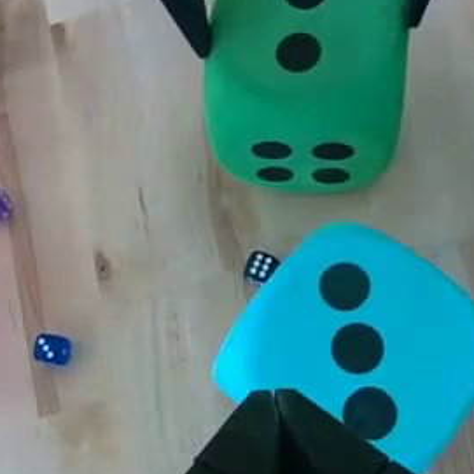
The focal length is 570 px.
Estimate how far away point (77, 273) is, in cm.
29.4
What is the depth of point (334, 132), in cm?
21.6
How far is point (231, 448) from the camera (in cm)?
7.8
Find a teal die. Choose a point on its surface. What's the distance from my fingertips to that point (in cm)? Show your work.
Where the fingertips would meet: pixel (276, 410), depth ≈ 11.0 cm
Teal die: pixel (361, 347), depth ≈ 18.6 cm
Forward = object depth - fingertip depth = 18.6 - 11.0 = 7.6 cm
Right of the fingertips ≈ 3.5 cm
Down from the fingertips ≈ -0.7 cm
Distance = √(forward² + right² + down²) = √(7.6² + 3.5² + (-0.7)²) = 8.4 cm
